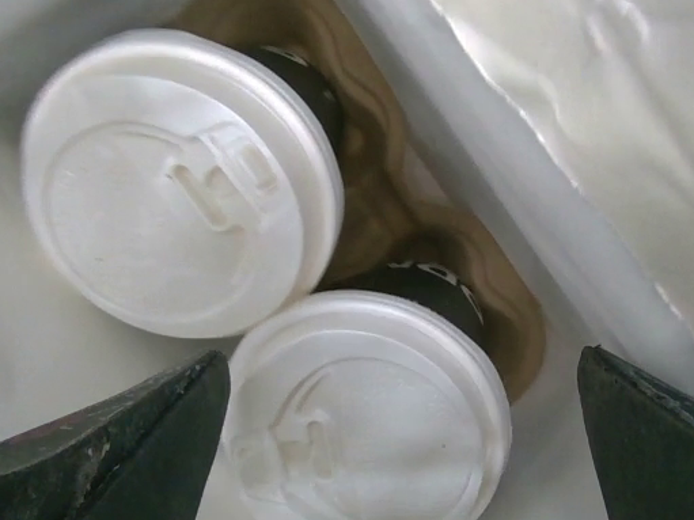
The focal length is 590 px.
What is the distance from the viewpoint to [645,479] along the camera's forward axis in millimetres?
100

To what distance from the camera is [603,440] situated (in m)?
0.122

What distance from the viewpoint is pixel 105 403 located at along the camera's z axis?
110 millimetres

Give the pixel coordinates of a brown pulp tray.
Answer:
(387, 207)

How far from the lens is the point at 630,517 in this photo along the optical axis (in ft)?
0.350

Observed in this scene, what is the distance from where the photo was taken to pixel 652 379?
111 millimetres

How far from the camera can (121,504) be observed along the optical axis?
0.318ft

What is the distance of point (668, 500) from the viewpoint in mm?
91

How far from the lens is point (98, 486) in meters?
0.091
